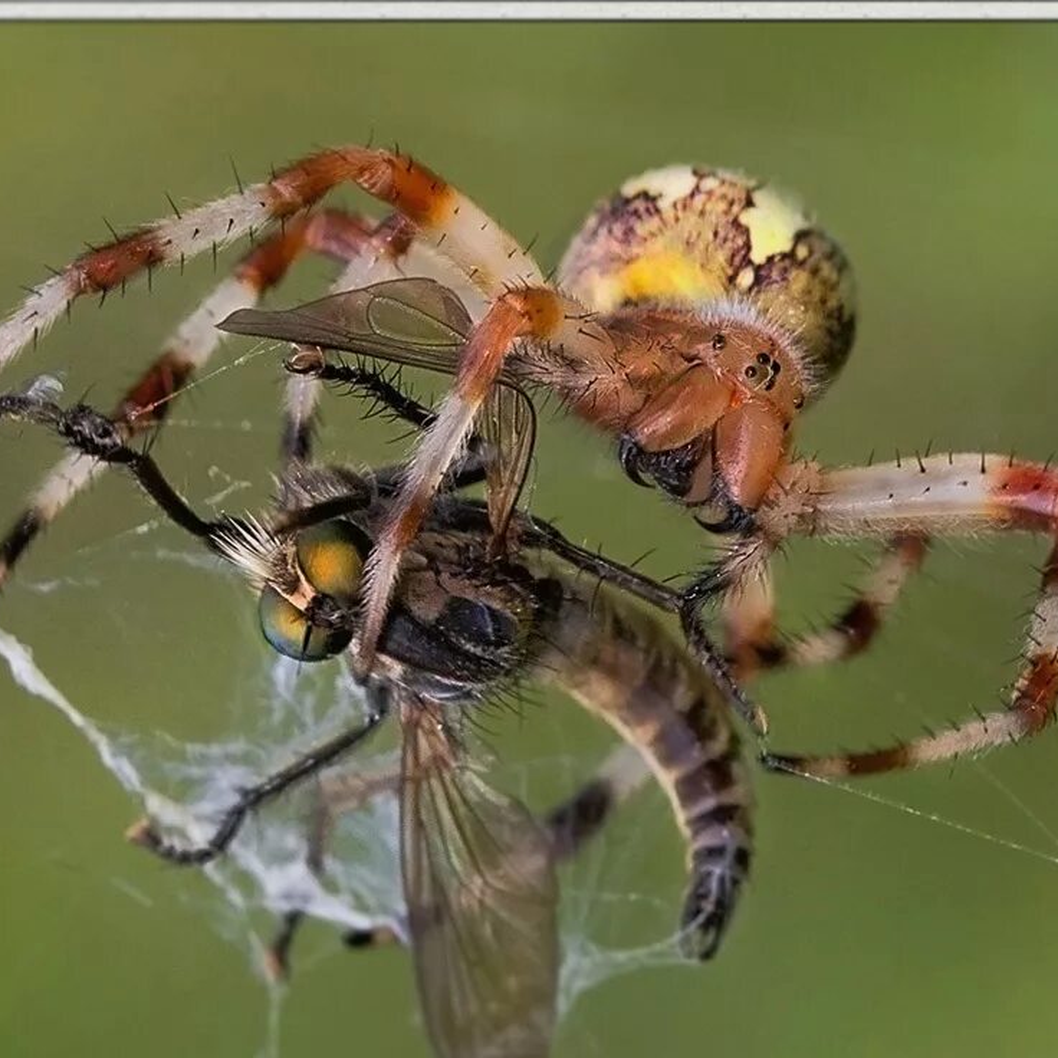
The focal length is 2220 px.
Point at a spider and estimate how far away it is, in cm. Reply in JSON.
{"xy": [653, 380], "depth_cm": 5.6}
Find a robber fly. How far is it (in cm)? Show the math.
Location: (433, 690)
Opposite edges: (40, 396), (697, 959)
Apparent span = sqrt((697 - 40)^2 + (959 - 396)^2) = 865 px
True span ≈ 2.0 cm
Distance = focal length * true span / apparent span = 2220 * 2.0 / 865 = 5.1 cm
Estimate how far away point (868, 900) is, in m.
0.078
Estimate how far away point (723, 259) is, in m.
0.062
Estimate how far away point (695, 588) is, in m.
0.052
